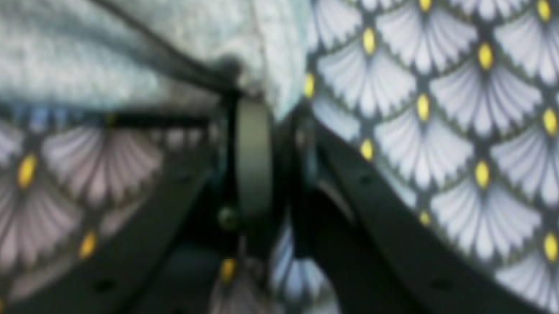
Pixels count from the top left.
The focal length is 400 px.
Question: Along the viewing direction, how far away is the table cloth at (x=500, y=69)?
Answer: 131 millimeters

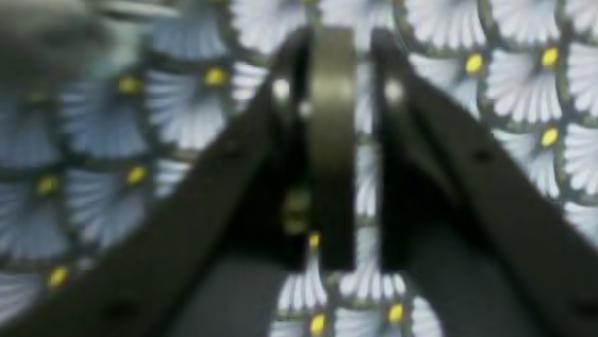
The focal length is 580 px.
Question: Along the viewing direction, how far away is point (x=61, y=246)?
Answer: 196 millimeters

